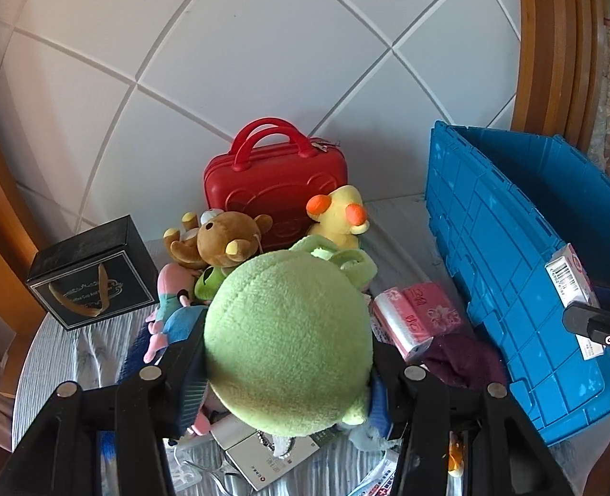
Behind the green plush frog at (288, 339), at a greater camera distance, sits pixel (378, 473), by 25.0cm.
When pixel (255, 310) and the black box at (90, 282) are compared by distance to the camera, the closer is pixel (255, 310).
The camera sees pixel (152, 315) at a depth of 53.3cm.
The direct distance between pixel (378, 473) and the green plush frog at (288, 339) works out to 41.4cm.
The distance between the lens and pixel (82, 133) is 52.8cm.
